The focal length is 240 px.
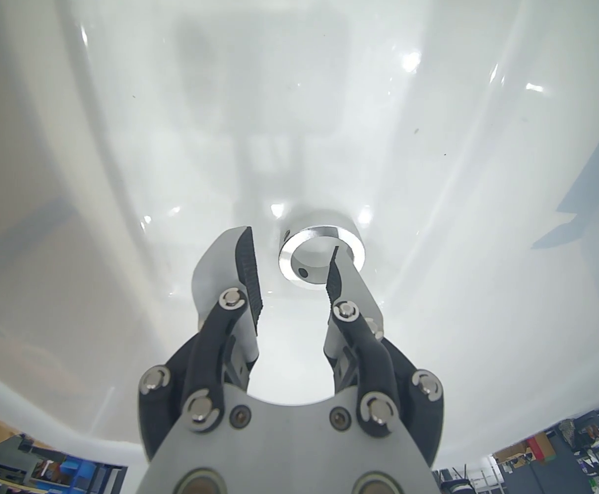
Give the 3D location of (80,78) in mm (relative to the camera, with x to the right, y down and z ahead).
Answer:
(-93, -72, 89)

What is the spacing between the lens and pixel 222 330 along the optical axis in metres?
0.08

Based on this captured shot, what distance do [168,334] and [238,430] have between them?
0.17m

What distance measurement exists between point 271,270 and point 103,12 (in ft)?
0.47

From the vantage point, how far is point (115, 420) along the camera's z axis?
11.0cm

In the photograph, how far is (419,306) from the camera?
19.0 centimetres

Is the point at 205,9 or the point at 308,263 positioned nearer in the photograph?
the point at 205,9

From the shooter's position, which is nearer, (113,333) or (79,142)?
(79,142)

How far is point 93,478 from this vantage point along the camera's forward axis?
11.185 ft

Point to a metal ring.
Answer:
(322, 231)

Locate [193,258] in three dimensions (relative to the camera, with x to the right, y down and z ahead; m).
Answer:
(-0.069, 0.007, 0.150)

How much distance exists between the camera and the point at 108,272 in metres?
0.14

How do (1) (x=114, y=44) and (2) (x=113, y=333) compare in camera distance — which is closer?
(1) (x=114, y=44)

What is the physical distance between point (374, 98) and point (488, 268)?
14.5 cm

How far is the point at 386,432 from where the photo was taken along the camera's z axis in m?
0.05

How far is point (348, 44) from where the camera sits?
0.09 meters

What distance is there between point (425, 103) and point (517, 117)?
4.8cm

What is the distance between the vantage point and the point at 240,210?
13.1cm
